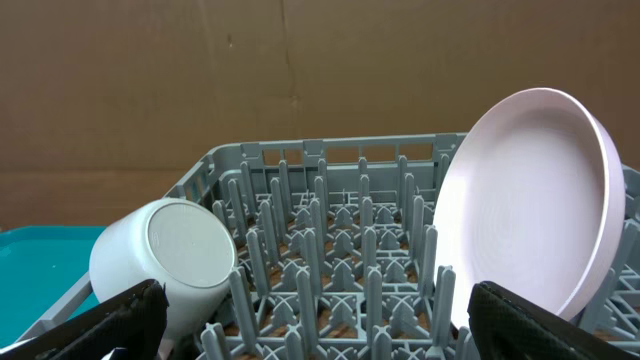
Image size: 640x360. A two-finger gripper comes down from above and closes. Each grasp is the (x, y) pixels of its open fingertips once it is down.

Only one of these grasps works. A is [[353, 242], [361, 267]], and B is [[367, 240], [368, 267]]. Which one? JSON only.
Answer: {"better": "B", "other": "slips"}

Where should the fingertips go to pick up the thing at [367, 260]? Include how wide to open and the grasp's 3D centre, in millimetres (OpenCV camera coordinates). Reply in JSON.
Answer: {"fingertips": [[352, 253], [386, 253]], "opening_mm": 37, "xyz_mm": [58, 84, 360]}

